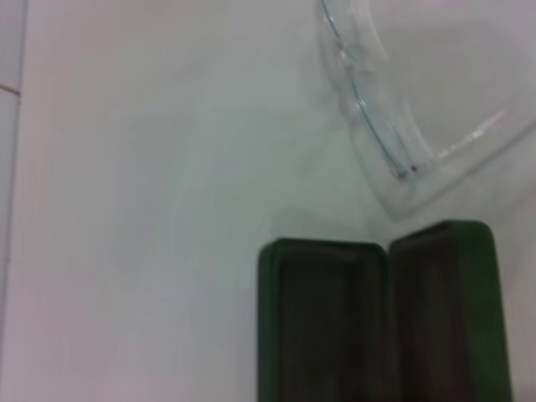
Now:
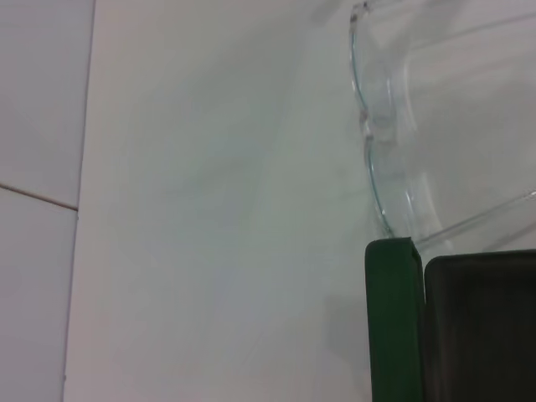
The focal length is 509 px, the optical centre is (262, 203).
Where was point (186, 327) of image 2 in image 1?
[135, 205]
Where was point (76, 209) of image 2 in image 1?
[18, 94]
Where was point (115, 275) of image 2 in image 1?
[60, 158]
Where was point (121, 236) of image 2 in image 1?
[64, 119]
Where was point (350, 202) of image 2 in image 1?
[303, 71]
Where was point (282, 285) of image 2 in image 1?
[232, 157]
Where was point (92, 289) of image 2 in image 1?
[36, 174]
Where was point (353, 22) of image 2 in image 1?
out of view
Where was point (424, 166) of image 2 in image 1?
[377, 31]
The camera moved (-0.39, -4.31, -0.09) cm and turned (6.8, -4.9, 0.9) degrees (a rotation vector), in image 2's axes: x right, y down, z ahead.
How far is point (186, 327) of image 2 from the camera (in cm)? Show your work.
Match in image 1: (135, 205)
Lens distortion: small
Without the rotation = (135, 205) rotated by (-6.8, 4.9, -0.9) degrees = (180, 267)
Shift in y = 267 - 327 = -60 px
Pixels from centre = 267 - 203 = 64 px
Depth = (focal length × move down - pixels from centre × move ahead) / shift = (509 × (-4.31) - 64 × (-0.09)) / (-60) = (-2193.79 - (-5.76)) / (-60) = -2188.03 / (-60) = 36.5 cm
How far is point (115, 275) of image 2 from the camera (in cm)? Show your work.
Match in image 1: (60, 158)
Lens distortion: small
Without the rotation = (60, 158) rotated by (-6.8, 4.9, -0.9) degrees = (109, 222)
Shift in y = 222 - 275 = -53 px
Pixels from centre = 222 - 203 = 19 px
Depth = (focal length × move down - pixels from centre × move ahead) / shift = (509 × (-4.31) - 19 × (-0.09)) / (-53) = (-2193.79 - (-1.71)) / (-53) = -2192.08 / (-53) = 41.4 cm
